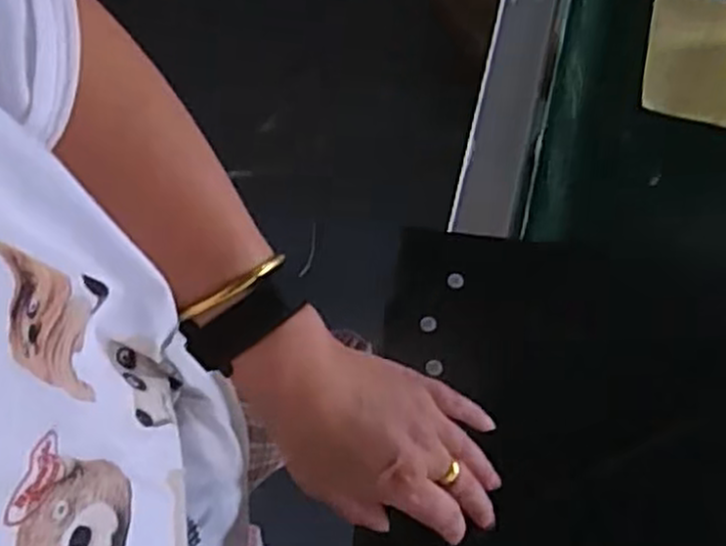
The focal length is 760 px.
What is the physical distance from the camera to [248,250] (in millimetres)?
373

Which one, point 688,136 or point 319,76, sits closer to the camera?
point 688,136

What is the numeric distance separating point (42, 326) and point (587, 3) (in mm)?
564

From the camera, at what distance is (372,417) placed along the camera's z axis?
1.281ft

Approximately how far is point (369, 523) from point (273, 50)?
1.415 metres

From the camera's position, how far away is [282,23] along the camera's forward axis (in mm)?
1691

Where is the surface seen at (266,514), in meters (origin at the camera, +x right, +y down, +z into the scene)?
(-0.173, 0.432, 1.351)

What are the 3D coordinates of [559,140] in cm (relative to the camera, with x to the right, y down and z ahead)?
(16.0, -10.7, 62.1)

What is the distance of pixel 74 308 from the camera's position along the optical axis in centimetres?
28.4

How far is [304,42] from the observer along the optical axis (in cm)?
169.8

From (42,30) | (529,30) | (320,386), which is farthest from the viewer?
(529,30)

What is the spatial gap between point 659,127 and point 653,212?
0.084 m

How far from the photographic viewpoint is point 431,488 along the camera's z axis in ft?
1.318

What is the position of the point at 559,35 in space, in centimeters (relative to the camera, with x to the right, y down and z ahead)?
(16.8, -20.2, 66.0)

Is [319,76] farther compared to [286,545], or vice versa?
[319,76]

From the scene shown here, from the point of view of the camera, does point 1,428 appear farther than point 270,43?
No

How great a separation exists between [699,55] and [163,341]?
0.522 metres

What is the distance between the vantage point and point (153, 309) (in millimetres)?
338

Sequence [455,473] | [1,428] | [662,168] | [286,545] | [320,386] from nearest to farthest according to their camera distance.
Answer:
[1,428], [320,386], [455,473], [662,168], [286,545]

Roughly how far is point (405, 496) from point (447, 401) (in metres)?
0.065

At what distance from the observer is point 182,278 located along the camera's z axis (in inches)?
13.87

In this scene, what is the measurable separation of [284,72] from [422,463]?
4.795 ft

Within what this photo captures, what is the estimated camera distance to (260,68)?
1.666m
